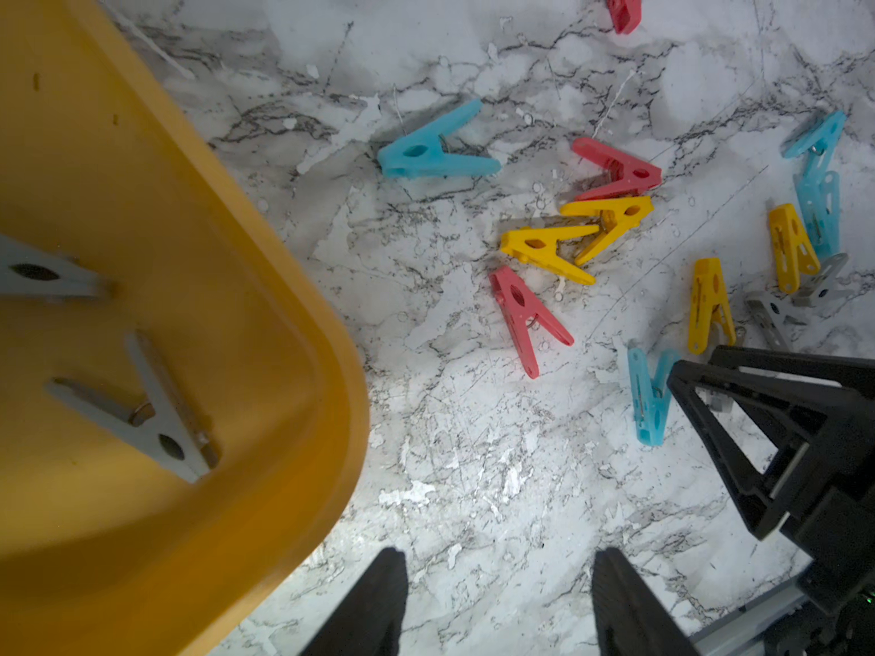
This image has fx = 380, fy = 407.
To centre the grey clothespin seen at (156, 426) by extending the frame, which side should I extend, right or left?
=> Left
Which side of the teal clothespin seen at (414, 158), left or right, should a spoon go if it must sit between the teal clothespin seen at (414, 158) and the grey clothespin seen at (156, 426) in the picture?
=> Left
